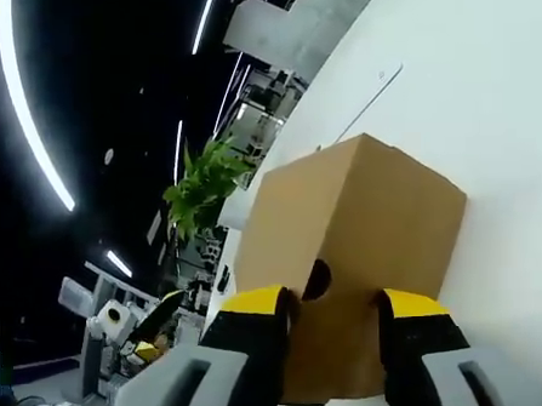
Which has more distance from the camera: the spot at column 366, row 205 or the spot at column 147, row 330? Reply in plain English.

For the spot at column 147, row 330 versus the spot at column 366, row 205, the deeper object is the spot at column 147, row 330.

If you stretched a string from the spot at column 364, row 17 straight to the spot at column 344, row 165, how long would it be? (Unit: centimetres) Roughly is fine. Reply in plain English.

The distance separating the spot at column 364, row 17 and the spot at column 344, row 165 is roughly 74 cm.

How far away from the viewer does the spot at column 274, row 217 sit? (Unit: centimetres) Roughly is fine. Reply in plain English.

From the viewpoint of this photo, the spot at column 274, row 217 is 23 cm away.

